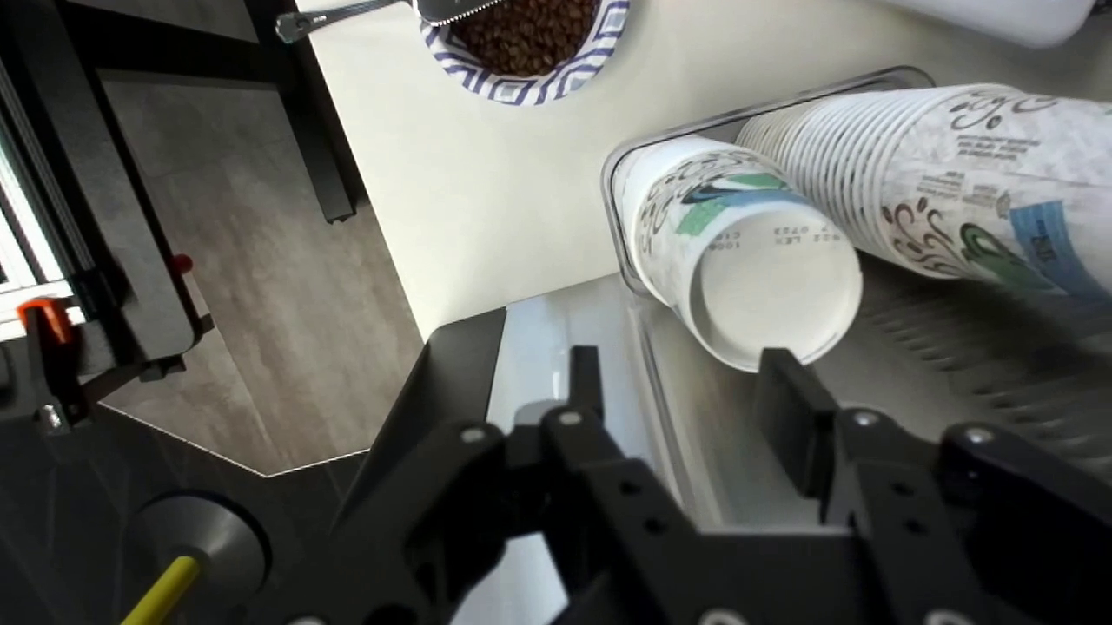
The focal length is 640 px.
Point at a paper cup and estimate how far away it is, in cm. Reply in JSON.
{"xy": [743, 257], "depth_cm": 24.6}
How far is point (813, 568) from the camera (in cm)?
8.9
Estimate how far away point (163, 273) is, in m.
0.54
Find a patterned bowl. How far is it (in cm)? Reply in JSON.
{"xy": [511, 89], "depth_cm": 45.8}
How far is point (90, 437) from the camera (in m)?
1.56
